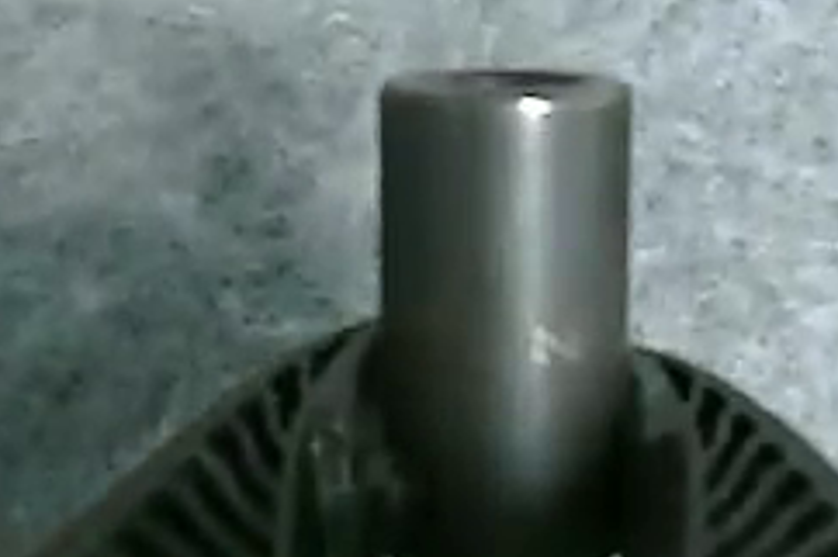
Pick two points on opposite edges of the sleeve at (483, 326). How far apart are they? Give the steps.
Actual span ≈ 1.8 cm
Edges: (379, 326), (628, 326)
Span in the image = 628 − 379 = 249 px
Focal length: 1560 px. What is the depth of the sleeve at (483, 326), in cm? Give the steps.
Distance = focal length × actual span / span in the image = 1560 × 1.8 / 249 = 11.3 cm
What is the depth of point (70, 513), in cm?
16.5
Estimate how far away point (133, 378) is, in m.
0.173
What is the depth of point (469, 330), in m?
0.103
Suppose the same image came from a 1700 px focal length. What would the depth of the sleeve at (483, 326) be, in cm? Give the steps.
Distance = focal length × actual span / span in the image = 1700 × 1.8 / 249 = 12.3 cm
